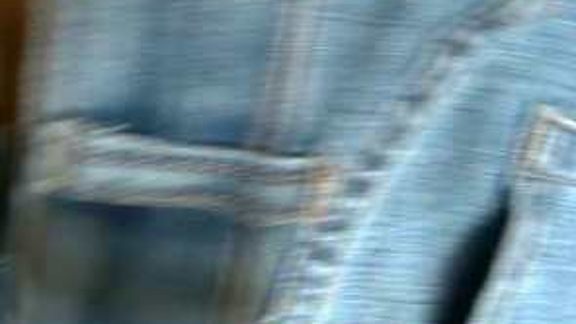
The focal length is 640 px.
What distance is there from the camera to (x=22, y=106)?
5.16 inches

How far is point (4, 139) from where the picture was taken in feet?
0.414

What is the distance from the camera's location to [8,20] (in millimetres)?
126

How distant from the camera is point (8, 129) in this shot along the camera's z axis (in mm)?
129

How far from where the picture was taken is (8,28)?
126 mm
